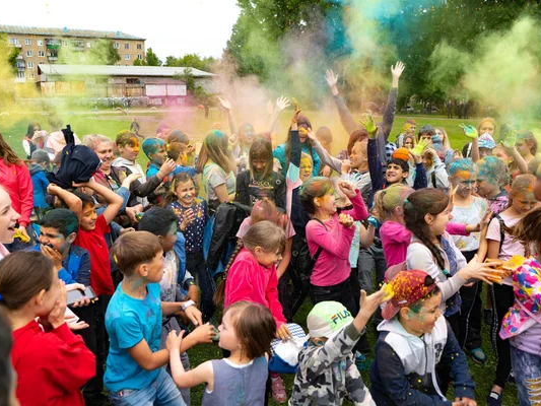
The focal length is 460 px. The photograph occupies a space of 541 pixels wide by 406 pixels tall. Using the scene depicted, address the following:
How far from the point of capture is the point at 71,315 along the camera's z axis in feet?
9.17

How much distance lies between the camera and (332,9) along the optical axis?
31.4ft

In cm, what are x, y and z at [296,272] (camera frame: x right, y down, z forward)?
(28, 73, 488)

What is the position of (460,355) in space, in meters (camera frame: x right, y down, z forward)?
(1.23, 0.99, 3.03)

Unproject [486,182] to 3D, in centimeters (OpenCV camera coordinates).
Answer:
(238, -23, 515)

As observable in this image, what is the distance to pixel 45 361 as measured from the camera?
2151 mm

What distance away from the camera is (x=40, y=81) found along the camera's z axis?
1229 cm

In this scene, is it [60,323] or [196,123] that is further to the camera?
[196,123]

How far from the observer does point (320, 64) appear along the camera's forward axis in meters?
9.52

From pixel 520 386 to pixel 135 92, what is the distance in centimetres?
1595

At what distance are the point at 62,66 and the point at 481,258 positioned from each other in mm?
10250

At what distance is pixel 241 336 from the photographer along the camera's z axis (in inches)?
102

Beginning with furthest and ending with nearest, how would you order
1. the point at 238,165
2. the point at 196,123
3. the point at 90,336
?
the point at 196,123 → the point at 238,165 → the point at 90,336

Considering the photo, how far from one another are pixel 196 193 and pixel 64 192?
4.66 feet

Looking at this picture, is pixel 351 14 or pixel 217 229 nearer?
pixel 217 229

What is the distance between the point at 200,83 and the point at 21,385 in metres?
10.9

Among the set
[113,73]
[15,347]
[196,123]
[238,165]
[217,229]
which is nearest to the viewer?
[15,347]

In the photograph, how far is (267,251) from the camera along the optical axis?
11.3ft

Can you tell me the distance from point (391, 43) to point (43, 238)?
7.92 metres

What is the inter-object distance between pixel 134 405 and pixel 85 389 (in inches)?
50.3

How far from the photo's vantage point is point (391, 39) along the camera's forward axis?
9303 mm

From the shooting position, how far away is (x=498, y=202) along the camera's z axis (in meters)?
5.18
